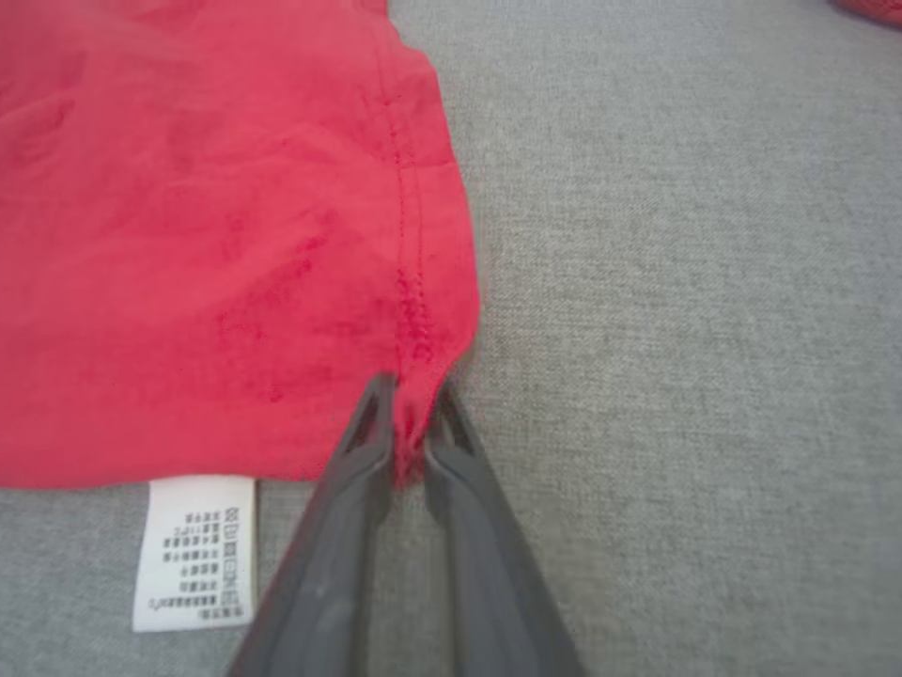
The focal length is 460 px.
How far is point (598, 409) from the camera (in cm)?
10.1
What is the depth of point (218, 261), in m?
0.128
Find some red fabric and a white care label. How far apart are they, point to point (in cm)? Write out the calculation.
Red fabric: pixel (412, 415), depth ~ 9.4 cm
White care label: pixel (194, 551), depth ~ 9.5 cm
Offset across the image ~ 5.4 cm
Depth offset = 9.5 - 9.4 = 0.1 cm
Distance = sqrt(offset across the image**2 + depth offset**2) = sqrt(5.4**2 + 0.1**2) = 5.4 cm
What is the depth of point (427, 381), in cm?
9.9
